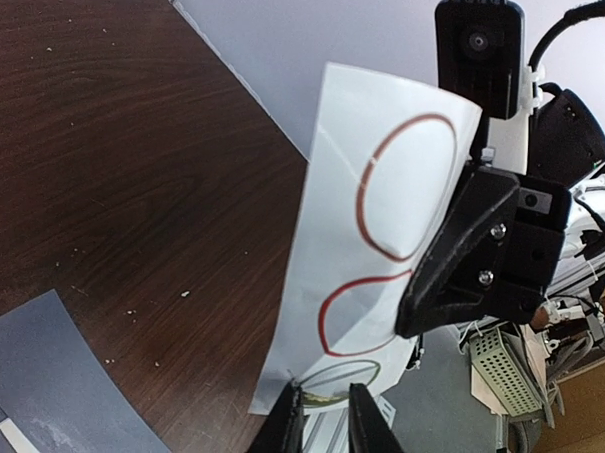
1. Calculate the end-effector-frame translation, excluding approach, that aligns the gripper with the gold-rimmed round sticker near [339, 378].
4 millimeters right and 7 millimeters up should do it.
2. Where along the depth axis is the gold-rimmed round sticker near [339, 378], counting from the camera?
Roughly 92 millimeters.
